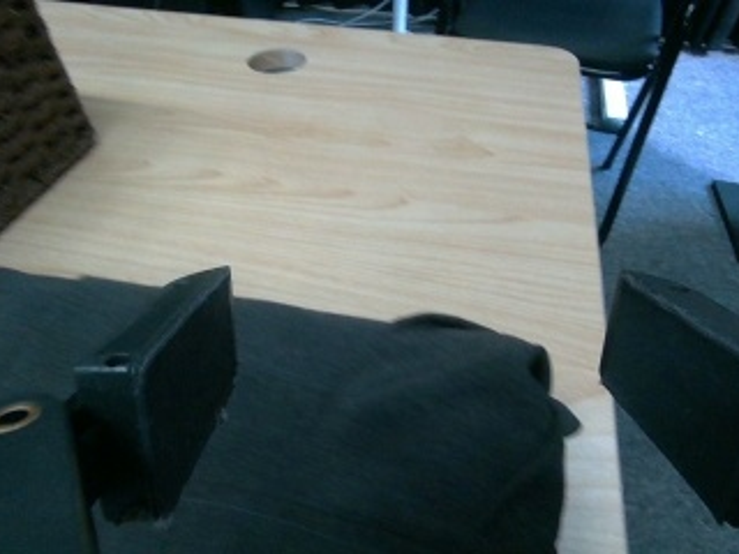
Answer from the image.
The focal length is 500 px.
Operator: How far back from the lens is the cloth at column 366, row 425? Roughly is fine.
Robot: In camera coordinates, the cloth at column 366, row 425 has a depth of 6 in.
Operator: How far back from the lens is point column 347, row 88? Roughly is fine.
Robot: In camera coordinates, point column 347, row 88 has a depth of 15 in.
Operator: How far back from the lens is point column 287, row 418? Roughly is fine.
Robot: In camera coordinates, point column 287, row 418 has a depth of 6 in.
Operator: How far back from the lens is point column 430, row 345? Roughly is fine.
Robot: In camera coordinates, point column 430, row 345 has a depth of 6 in.
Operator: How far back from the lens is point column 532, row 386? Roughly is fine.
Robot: In camera coordinates, point column 532, row 386 has a depth of 6 in.
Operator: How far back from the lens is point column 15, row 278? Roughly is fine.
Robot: In camera coordinates, point column 15, row 278 has a depth of 7 in.
